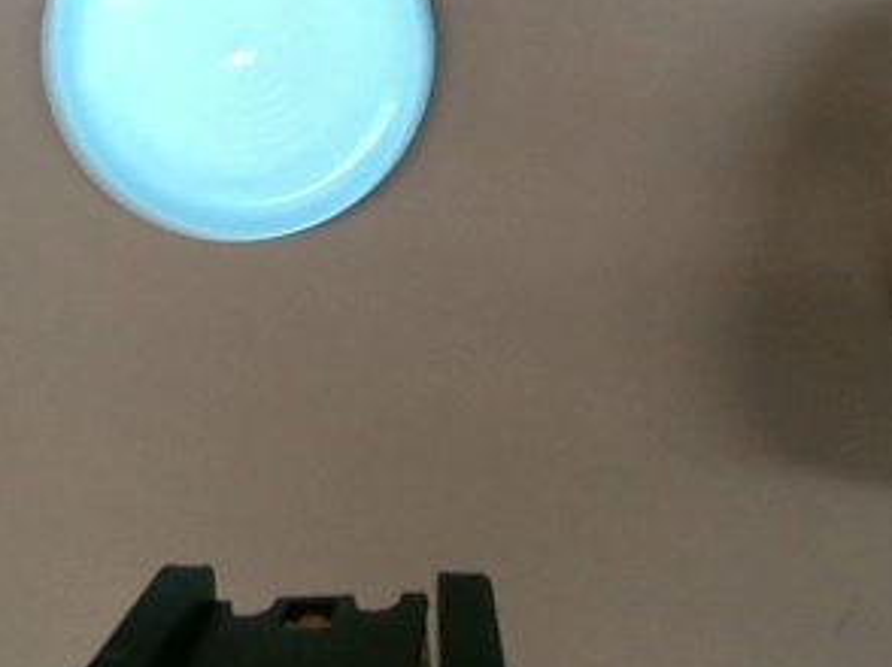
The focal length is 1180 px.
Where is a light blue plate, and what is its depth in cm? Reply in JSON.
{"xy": [241, 19], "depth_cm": 58.5}
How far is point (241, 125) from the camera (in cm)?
59.5
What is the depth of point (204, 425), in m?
0.632
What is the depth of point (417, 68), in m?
0.581
